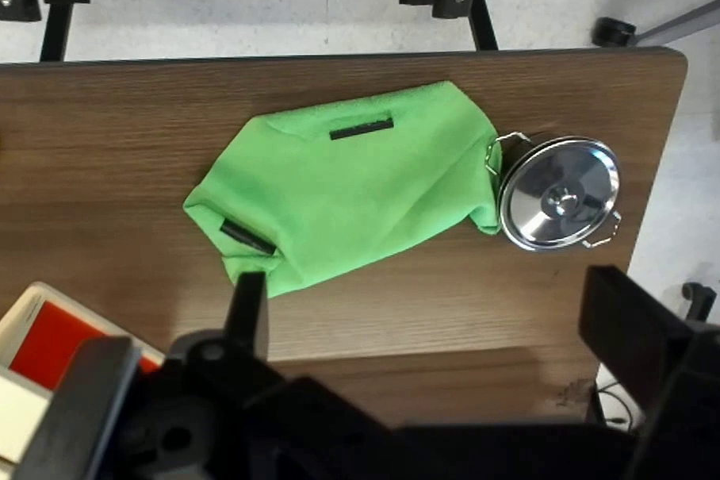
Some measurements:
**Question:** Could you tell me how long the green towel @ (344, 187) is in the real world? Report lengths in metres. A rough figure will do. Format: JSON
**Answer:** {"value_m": 0.25}

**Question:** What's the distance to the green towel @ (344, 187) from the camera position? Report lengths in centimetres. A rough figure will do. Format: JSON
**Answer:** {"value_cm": 46}

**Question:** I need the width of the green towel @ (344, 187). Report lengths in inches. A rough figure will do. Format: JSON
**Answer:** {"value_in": 5}

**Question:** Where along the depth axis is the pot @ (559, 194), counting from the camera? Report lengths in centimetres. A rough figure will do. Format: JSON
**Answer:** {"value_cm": 44}

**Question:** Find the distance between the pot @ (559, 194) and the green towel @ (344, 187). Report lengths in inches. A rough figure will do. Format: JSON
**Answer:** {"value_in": 6}

